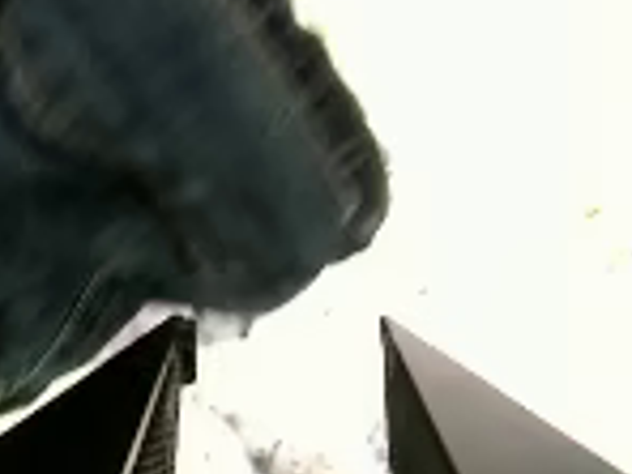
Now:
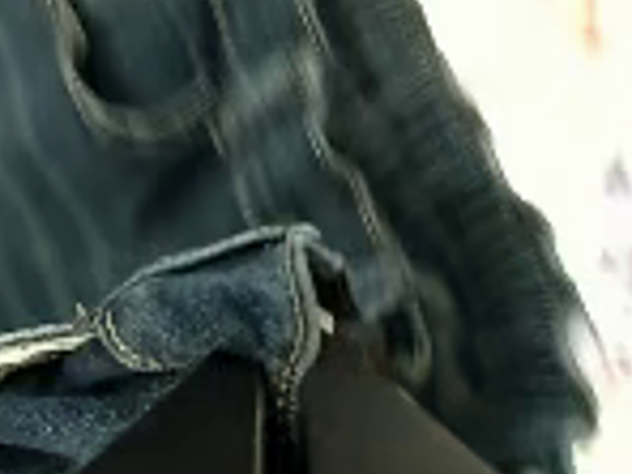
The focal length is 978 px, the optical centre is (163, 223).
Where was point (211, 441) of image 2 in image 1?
on the gripper
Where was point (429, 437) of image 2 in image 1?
on the gripper
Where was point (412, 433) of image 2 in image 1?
on the gripper
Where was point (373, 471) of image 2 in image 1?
on the gripper
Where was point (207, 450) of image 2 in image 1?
on the gripper
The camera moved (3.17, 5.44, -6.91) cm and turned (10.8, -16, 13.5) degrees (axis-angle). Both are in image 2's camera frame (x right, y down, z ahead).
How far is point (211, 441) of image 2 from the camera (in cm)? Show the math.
In image 1: it moves with the camera, so can't triangulate
Estimated depth ≈ 11.7 cm
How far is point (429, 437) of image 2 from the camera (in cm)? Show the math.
In image 1: it moves with the camera, so can't triangulate
Estimated depth ≈ 11.8 cm
